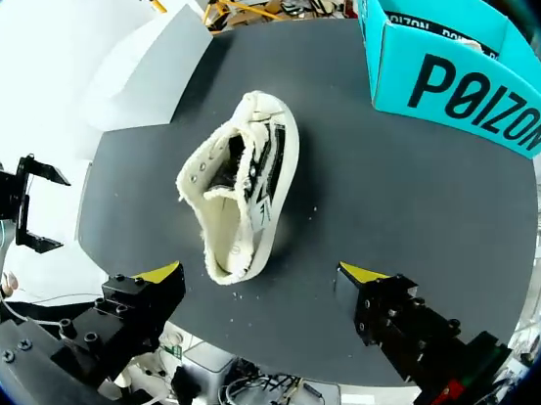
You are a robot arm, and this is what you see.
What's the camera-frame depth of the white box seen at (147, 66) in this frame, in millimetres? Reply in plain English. The distance between the lens and the white box seen at (147, 66) is 276 mm.
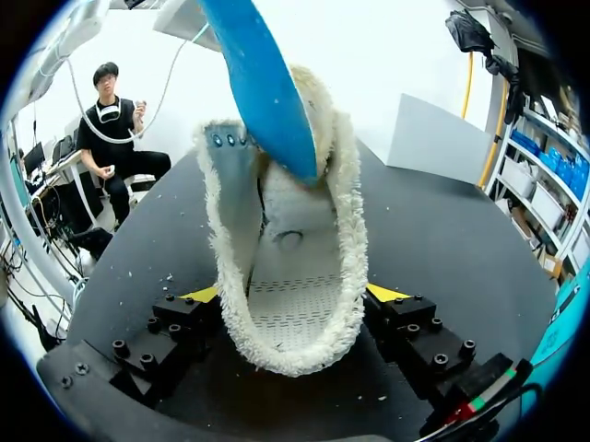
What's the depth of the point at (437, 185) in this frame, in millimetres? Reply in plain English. The distance between the lens and the point at (437, 185) is 286 mm.
